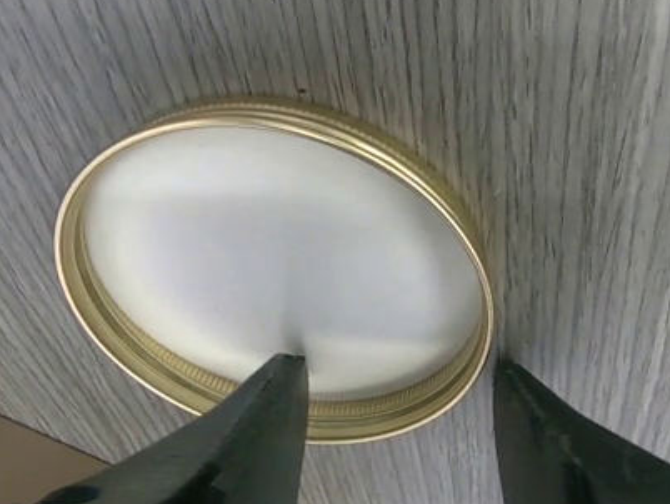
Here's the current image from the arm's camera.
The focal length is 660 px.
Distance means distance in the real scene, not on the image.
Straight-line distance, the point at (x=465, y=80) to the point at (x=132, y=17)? 5.3cm.
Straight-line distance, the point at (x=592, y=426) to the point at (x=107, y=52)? 9.7cm.
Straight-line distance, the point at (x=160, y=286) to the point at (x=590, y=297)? 8.9cm.
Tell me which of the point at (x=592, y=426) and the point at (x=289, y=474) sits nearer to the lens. The point at (x=592, y=426).
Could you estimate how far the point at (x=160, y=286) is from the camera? 14.3cm.
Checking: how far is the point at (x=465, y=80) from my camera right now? 10.3cm.
